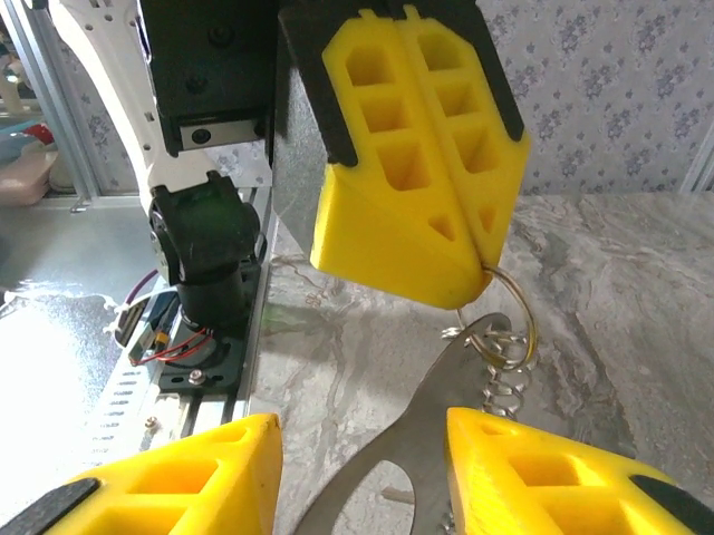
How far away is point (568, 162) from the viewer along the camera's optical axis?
72.9 centimetres

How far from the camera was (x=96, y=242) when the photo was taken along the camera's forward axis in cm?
57.1

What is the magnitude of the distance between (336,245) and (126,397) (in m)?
0.363

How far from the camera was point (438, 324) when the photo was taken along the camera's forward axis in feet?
1.481

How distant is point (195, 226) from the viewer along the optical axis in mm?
358

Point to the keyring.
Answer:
[512,314]

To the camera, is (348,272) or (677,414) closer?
(348,272)

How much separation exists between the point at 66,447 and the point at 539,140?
2.382ft

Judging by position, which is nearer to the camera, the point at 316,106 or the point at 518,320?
the point at 316,106

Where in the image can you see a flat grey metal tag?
[424, 422]

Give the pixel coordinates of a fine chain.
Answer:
(500, 386)

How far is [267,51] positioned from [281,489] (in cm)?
29.6

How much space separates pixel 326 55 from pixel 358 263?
4.4 centimetres

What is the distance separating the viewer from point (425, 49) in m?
0.102

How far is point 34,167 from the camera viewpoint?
69.8cm

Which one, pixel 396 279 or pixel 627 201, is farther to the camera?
pixel 627 201

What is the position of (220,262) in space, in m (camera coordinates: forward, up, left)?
(0.378, 0.005, 0.120)

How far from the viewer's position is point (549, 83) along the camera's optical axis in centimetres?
64.9

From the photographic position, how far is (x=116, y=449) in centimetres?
33.7

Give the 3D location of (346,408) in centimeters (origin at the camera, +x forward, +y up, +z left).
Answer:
(36.9, -11.9, 1.0)
